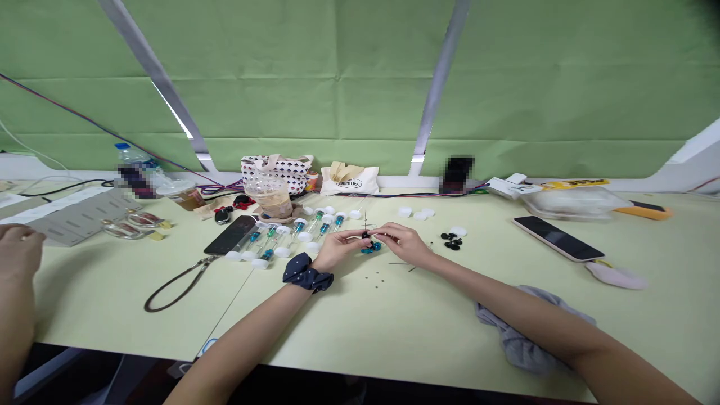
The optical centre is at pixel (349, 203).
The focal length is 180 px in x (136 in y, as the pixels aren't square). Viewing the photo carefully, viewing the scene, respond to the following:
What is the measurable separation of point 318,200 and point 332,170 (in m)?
0.134

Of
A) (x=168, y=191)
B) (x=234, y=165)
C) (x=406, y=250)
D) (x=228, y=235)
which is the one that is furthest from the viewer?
(x=234, y=165)

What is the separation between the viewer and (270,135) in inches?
22.52

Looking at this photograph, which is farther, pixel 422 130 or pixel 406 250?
pixel 422 130

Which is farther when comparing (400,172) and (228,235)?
(400,172)

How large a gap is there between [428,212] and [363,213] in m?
0.192

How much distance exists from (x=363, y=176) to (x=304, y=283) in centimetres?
44.3

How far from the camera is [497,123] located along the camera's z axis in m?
0.462

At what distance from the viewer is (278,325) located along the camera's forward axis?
26.4cm

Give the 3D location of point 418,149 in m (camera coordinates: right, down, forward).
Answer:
(0.236, -0.246, 0.614)

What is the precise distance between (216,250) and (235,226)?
9.5 cm

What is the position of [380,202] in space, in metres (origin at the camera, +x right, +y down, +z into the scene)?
(0.098, -0.005, 0.579)

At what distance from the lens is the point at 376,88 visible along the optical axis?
455 mm

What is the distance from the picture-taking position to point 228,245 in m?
0.446

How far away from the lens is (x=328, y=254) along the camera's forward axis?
0.330 metres

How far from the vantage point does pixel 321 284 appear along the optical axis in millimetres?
292

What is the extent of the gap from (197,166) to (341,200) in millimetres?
576

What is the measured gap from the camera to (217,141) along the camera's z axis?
604 mm

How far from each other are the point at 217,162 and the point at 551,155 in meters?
1.095

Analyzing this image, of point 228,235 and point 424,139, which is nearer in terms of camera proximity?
point 228,235

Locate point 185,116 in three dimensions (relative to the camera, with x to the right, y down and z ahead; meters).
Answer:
(-0.567, -0.395, 0.614)

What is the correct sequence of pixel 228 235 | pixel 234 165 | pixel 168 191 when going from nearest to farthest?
pixel 228 235
pixel 168 191
pixel 234 165

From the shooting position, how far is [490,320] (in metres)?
0.280
